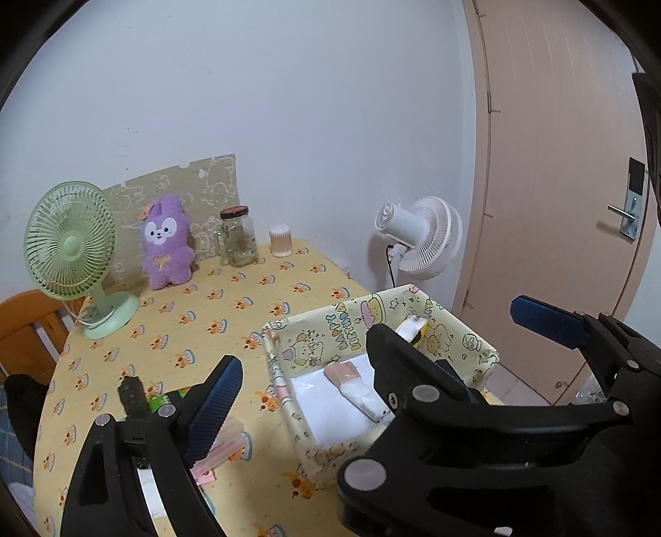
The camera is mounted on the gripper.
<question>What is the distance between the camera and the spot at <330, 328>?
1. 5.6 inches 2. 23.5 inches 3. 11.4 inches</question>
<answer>3</answer>
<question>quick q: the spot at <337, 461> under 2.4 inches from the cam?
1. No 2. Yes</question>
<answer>1</answer>
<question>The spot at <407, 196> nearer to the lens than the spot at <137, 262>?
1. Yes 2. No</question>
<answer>2</answer>
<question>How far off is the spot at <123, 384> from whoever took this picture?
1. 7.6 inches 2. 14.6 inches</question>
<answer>1</answer>
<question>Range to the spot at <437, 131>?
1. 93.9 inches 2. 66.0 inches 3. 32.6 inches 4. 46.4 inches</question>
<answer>3</answer>
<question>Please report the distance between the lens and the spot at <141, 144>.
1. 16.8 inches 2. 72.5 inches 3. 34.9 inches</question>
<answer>1</answer>
